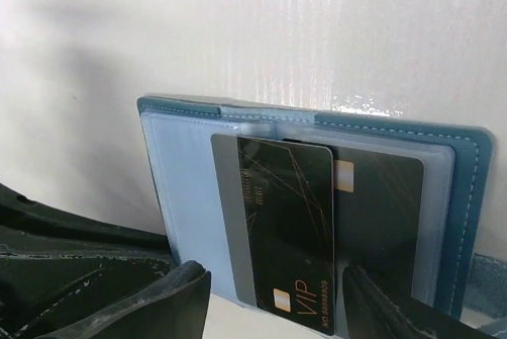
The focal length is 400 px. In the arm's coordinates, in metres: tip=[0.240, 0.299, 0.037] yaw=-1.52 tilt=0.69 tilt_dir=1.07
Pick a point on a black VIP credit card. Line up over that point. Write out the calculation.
Black VIP credit card: pixel (291, 235)
Where the gripper would land: (293, 255)
Offset right in the image ≈ -0.002 m
Offset up in the image ≈ 0.008 m
Image right, in the arm's axes = (cos(yaw), sin(yaw)) = (cos(-1.52), sin(-1.52)) = (0.051, -0.999)
Image up, in the arm's axes = (-sin(yaw), cos(yaw)) = (0.999, 0.051)
Move = offset right × image right + offset up × image up = -0.002 × (0.051, -0.999) + 0.008 × (0.999, 0.051) = (0.008, 0.002) m
New position = tip + move = (0.240, 0.299) + (0.008, 0.002) = (0.248, 0.301) m
Distance to move = √(0.008² + 0.002²) = 0.008 m
Already lined up (within 0.02 m)? 0.008 < 0.02, so yes
